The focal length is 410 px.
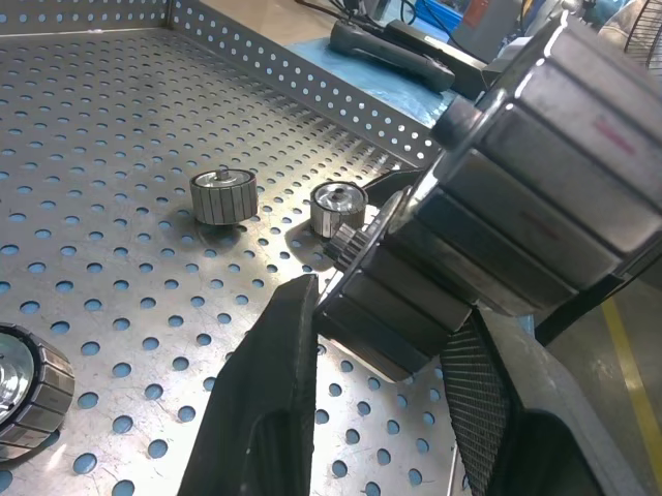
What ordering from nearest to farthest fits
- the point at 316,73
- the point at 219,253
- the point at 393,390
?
the point at 393,390 → the point at 219,253 → the point at 316,73

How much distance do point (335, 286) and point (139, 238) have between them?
153mm

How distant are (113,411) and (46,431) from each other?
0.069 ft

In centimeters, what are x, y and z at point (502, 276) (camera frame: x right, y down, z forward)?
(2.6, 0.4, 6.2)

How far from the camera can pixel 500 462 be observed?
6.1cm

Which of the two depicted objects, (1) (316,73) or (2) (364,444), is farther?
(1) (316,73)

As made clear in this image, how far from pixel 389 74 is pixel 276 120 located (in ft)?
0.981

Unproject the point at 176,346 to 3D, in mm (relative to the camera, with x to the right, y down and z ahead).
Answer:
(-63, 39, 165)

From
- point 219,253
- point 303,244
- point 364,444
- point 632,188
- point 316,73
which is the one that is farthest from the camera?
point 316,73

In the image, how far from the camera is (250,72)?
0.403m

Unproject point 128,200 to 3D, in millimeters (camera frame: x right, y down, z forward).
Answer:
(-107, -27, 215)

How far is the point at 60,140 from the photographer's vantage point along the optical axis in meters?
0.234

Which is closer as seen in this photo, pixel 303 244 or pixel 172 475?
pixel 172 475

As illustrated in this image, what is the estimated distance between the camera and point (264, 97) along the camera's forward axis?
0.373m

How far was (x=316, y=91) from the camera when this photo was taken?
38.9 centimetres

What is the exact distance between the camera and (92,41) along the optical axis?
1.102 ft

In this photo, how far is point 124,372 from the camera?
150mm

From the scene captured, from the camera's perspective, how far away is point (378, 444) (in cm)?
16.4

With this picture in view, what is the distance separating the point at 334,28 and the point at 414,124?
0.283 m

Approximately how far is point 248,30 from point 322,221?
10.10 inches

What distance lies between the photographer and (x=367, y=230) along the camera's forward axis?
0.083 metres

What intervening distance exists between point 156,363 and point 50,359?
4.3 cm

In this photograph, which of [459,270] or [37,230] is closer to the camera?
[459,270]
